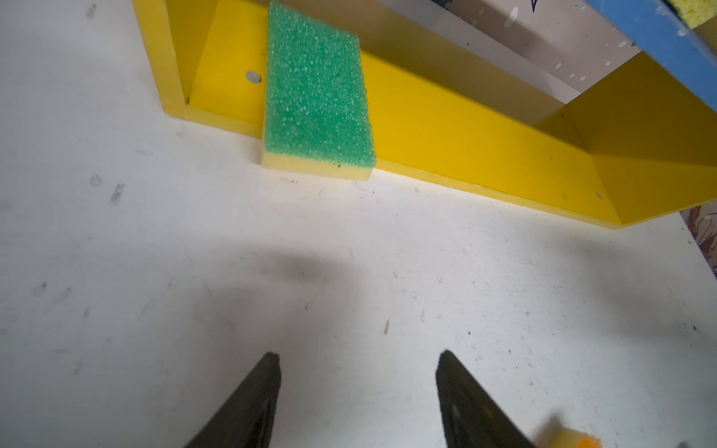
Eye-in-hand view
the green-topped yellow foam sponge at (317, 126)_width - 0.07 m
the green-topped yellow foam sponge at (317, 126) camera distance - 0.15 m
